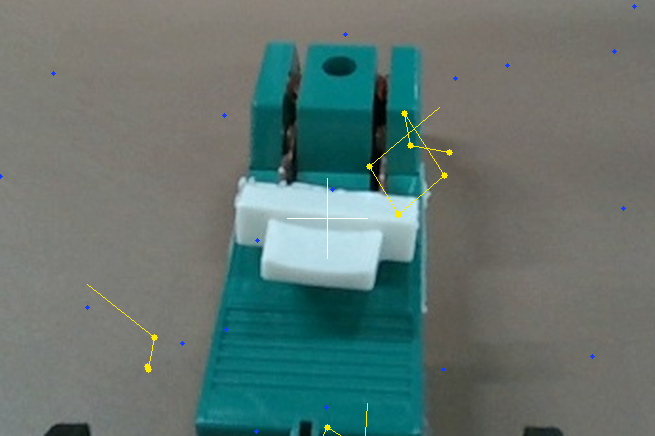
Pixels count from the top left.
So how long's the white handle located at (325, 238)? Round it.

Roughly 2 cm.

